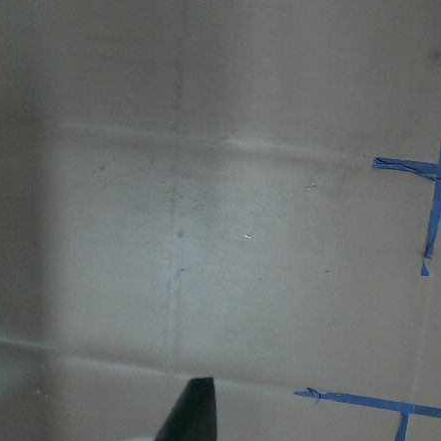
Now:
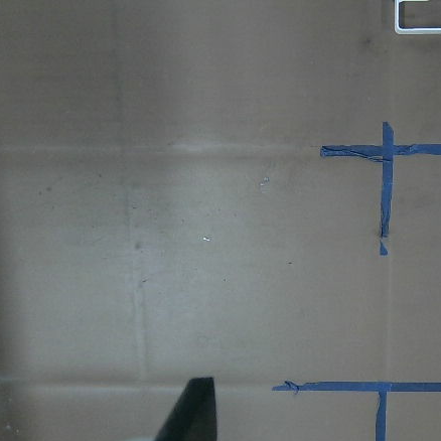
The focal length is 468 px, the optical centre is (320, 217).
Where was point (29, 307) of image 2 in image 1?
[70, 280]
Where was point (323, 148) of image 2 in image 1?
[376, 160]
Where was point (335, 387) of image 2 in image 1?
[358, 401]
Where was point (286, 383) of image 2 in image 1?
[308, 389]
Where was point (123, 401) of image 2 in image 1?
[148, 383]
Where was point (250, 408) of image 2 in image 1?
[270, 409]
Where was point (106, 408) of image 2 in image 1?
[131, 387]
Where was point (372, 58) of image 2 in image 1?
[439, 73]
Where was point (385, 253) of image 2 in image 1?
[426, 274]
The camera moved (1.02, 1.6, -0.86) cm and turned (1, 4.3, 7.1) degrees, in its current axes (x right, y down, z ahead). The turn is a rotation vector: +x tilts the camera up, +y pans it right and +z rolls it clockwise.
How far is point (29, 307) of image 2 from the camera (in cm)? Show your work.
In image 1: (70, 280)
Lens distortion: small
Without the rotation = (70, 280) rotated by (-1, -4.3, -7.1) degrees = (33, 325)
Shift in y = 325 − 307 = 18 px
Pixels from centre = 325 − 217 = 108 px
Depth = (focal length × move down − pixels from centre × move ahead) ÷ shift = (468 × 1.6 − 108 × (-0.86)) ÷ 18 = (748.8 − (-92.88)) ÷ 18 = 841.68 ÷ 18 = 46.8 cm
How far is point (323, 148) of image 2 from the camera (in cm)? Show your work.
In image 1: (376, 160)
Lens distortion: small
Without the rotation = (376, 160) rotated by (-1, -4.3, -7.1) degrees = (334, 164)
Shift in y = 164 − 148 = 16 px
Pixels from centre = 164 − 217 = -53 px
Depth = (focal length × move down − pixels from centre × move ahead) ÷ shift = (468 × 1.6 − (-53) × (-0.86)) ÷ 16 = (748.8 − 45.58) ÷ 16 = 703.22 ÷ 16 = 44.0 cm
